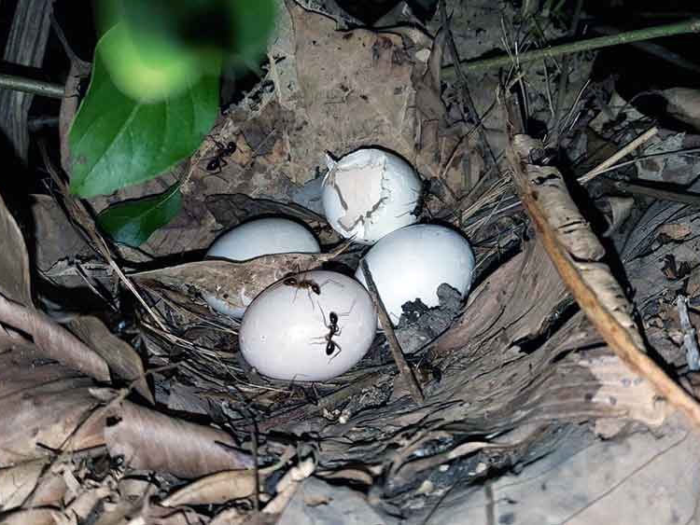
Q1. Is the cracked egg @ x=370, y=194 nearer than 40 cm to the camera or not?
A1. yes

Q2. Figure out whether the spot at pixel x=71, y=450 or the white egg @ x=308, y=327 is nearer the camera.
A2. The spot at pixel x=71, y=450 is closer.

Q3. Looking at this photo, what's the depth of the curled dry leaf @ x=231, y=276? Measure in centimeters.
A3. About 28.5 cm from the camera.

